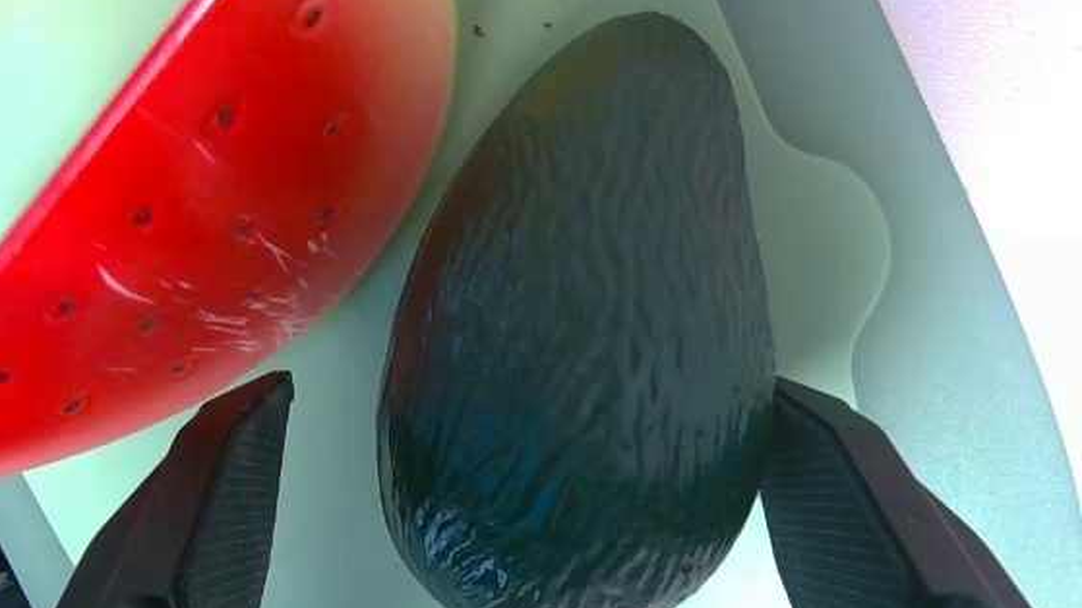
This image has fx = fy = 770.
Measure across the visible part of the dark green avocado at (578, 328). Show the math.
True span ≈ 5.0 cm
Edge pixels: (393, 328), (771, 328)
Apparent span = 771 − 393 = 378 px
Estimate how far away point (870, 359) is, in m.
0.122
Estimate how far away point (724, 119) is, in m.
0.102
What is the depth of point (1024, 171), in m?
0.111
